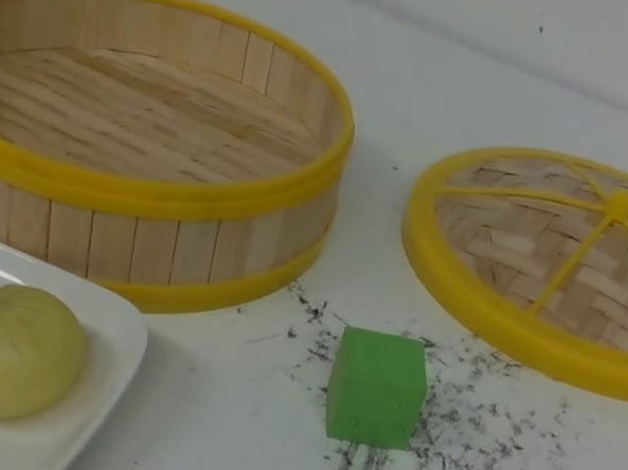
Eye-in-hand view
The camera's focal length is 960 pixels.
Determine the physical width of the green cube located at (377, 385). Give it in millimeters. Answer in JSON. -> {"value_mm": 41}
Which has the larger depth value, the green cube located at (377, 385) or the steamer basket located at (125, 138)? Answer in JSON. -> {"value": "steamer basket"}
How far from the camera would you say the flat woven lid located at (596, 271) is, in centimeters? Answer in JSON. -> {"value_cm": 49.9}
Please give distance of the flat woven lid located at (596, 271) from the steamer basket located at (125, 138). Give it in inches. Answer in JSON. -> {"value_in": 10.0}
